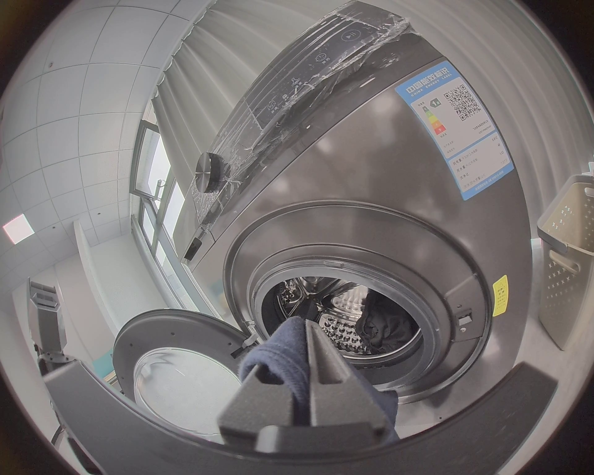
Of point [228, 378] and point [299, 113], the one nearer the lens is point [299, 113].
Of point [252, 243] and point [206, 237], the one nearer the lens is point [252, 243].
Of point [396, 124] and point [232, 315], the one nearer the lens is point [396, 124].
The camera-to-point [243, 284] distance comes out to 28.1 centimeters.
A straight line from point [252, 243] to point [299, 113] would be 17.1 centimeters long.
